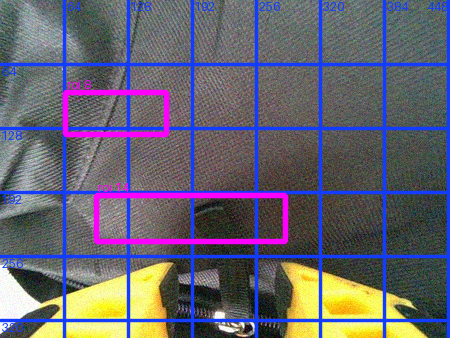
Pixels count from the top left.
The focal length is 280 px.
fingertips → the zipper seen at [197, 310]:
2 cm
